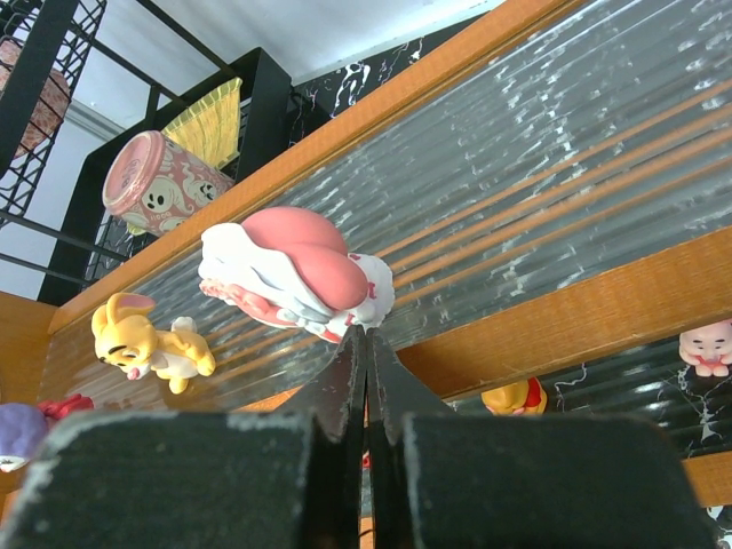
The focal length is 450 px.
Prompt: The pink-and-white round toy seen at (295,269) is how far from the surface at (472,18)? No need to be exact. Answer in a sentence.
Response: They're about 396mm apart.

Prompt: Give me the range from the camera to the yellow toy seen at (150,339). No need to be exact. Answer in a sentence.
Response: I'd estimate 188mm.

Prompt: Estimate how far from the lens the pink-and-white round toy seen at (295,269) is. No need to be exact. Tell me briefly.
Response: 125mm.

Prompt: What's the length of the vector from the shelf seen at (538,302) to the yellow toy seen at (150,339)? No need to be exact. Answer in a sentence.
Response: My estimate is 154mm.

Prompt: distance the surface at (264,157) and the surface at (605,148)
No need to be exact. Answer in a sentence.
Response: I'd say 386mm.

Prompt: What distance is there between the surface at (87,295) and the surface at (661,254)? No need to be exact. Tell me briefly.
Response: Around 336mm.

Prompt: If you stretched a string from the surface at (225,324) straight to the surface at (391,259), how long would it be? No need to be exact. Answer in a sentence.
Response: It's about 91mm.

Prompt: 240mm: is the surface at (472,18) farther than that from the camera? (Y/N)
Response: Y.

